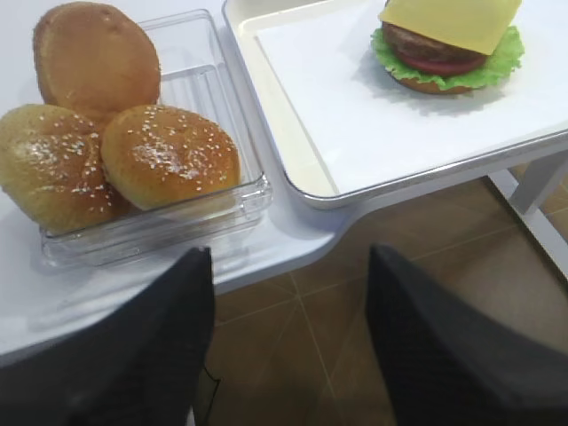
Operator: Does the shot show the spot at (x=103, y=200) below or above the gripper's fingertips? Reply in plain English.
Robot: In the shot, the spot at (x=103, y=200) is above the gripper's fingertips.
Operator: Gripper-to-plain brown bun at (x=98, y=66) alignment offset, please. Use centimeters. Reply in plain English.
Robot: To point right at the plain brown bun at (x=98, y=66), I need to shift 13.4 centimetres to the left and 4.0 centimetres up.
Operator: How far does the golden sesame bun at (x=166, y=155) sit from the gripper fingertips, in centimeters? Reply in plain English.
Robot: Measured from the fingertips, the golden sesame bun at (x=166, y=155) is 17.2 centimetres away.
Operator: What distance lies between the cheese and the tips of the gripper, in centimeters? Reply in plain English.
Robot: The cheese lies roughly 29.8 centimetres from the fingertips.
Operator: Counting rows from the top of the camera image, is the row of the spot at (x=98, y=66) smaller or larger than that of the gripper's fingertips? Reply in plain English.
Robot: The row number is smaller for the spot at (x=98, y=66).
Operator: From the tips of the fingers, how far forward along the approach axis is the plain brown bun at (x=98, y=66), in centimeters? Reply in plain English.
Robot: The axial distance from the jaws to the plain brown bun at (x=98, y=66) is 22.7 centimetres.
